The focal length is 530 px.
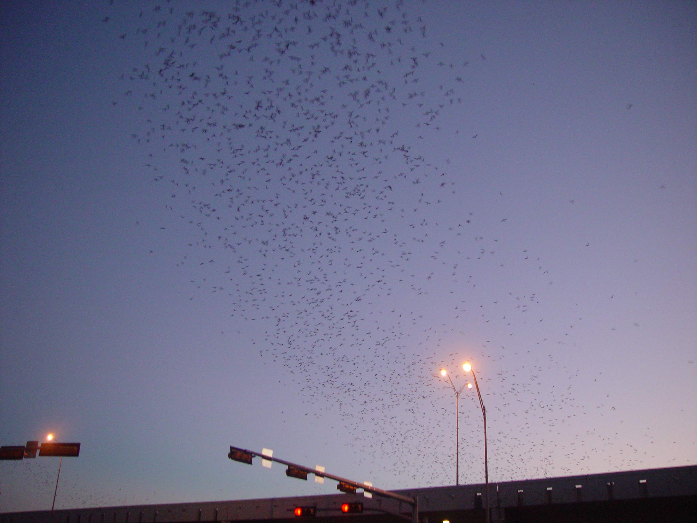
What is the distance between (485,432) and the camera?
29.5 metres

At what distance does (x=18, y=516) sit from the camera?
51281 mm

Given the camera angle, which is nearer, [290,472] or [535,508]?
[290,472]

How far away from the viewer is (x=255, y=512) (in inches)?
1772

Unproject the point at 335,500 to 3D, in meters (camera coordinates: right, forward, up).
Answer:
(-1.04, 43.41, -19.59)

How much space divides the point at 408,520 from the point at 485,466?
6506 millimetres

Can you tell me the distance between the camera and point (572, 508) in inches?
1435

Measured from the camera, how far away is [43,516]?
50656 millimetres

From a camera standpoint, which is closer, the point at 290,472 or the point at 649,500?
the point at 290,472

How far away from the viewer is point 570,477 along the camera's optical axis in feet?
115

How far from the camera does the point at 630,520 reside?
36.3m

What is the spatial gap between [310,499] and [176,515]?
1299 cm

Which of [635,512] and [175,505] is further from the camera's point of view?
[175,505]

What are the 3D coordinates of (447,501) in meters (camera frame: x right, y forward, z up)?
(7.20, 38.38, -17.42)

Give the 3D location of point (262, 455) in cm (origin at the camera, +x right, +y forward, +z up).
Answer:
(-339, 2095, -768)

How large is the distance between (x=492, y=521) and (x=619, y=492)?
871cm

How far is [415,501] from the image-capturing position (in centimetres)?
2491

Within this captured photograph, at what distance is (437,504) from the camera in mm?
38625

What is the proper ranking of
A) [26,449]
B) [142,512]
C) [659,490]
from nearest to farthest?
[26,449] → [659,490] → [142,512]

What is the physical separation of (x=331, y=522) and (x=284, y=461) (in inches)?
959

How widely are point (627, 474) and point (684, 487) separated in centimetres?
308

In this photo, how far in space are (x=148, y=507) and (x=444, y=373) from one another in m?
32.8

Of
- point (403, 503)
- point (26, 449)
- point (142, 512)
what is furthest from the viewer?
point (142, 512)
